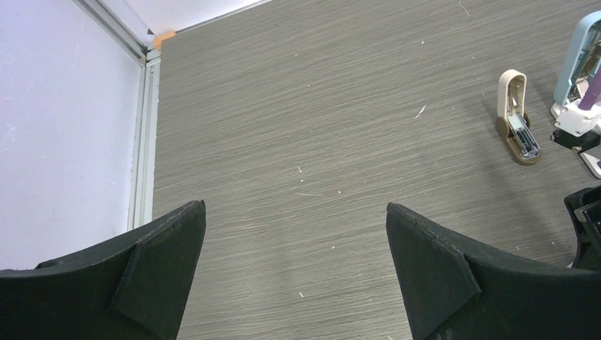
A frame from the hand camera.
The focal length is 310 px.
- Is it the case that the point at (278,102) is closer to the camera than the point at (597,102)?
- No
- distance camera the point at (495,103)
Use cm.
- 39.6 cm
- Which is closer to the camera if you compare the point at (60,241) and the point at (331,22)?
- The point at (60,241)
- Along the optical axis, what's the offset from the point at (432,319) to the point at (65,82)? Use cm.
- 38.9 cm
- Distance between the point at (432,319) and the point at (65,82) please
Use cm.
- 60.4 cm
